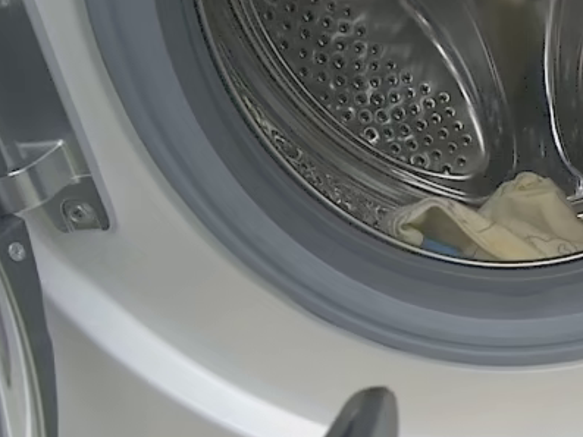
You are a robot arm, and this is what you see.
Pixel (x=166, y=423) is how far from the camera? About 39.7 centimeters.
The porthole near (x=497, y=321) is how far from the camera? About 33.4 centimeters.
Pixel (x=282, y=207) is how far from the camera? About 35.2 centimeters.
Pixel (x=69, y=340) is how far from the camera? About 38.5 centimeters.
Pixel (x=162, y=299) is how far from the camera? About 37.5 centimeters.
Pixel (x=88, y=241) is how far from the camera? About 37.2 centimeters.
